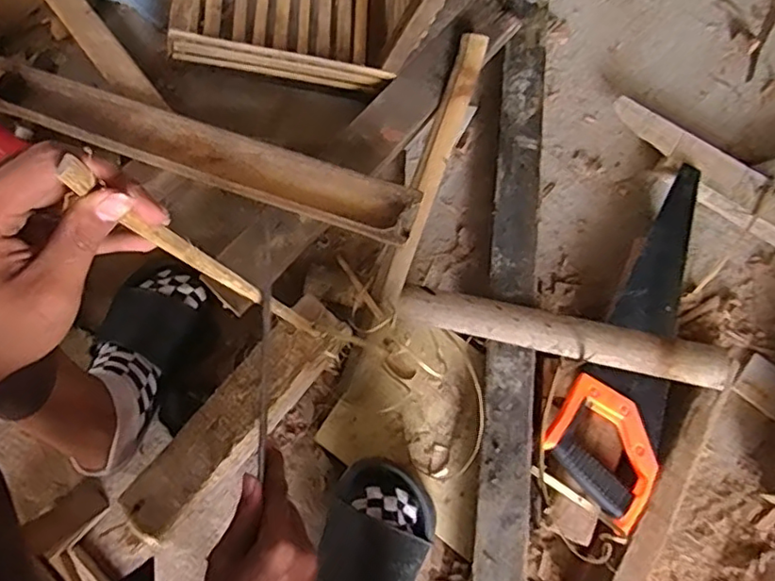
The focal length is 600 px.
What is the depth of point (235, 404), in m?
0.647
